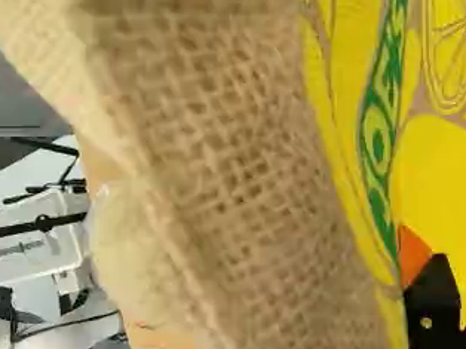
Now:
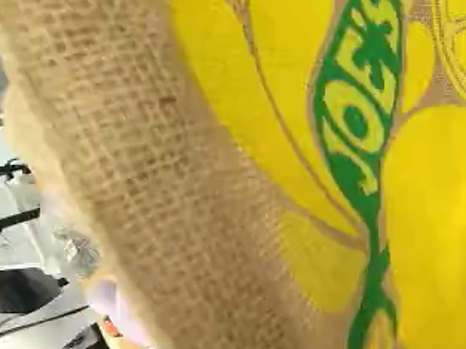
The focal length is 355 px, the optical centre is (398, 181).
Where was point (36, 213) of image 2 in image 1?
[81, 216]
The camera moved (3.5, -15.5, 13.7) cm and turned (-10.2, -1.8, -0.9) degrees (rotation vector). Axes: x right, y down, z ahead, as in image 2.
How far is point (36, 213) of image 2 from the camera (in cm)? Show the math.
In image 1: (81, 216)
Lens distortion: too large to triangulate
Depth by eye ≈ 77.8 cm
